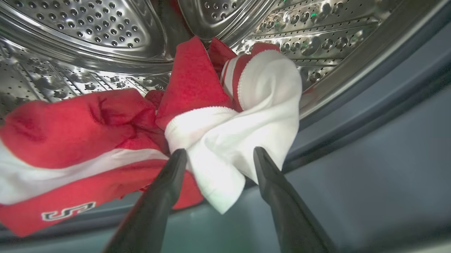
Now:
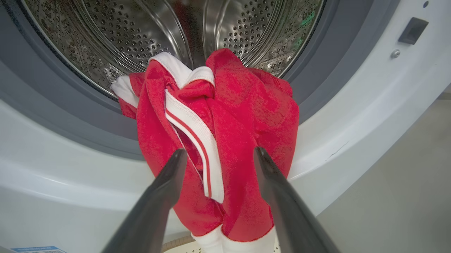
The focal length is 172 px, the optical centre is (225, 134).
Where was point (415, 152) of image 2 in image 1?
out of view
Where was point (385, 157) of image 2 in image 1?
out of view
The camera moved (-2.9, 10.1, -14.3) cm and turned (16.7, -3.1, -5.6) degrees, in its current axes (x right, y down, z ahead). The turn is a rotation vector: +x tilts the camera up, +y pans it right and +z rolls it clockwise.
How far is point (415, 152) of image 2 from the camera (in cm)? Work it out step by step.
Same point in image 1: out of view, so can't triangulate
Estimated depth ~ 19.9 cm
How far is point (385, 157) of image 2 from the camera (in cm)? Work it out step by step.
Same point in image 1: out of view, so can't triangulate
Estimated depth ~ 21.2 cm
